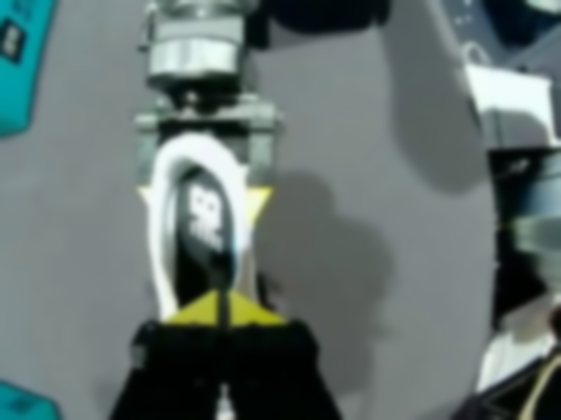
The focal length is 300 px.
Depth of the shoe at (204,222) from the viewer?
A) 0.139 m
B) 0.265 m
B

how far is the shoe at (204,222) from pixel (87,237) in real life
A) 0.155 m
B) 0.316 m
A

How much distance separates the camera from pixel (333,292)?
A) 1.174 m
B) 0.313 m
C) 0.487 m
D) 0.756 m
B

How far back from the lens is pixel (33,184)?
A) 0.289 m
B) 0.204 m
A

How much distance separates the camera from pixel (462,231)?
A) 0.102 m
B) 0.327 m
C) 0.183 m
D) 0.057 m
B

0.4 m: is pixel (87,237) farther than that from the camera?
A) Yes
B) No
B

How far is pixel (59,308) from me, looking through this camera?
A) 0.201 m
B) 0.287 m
B

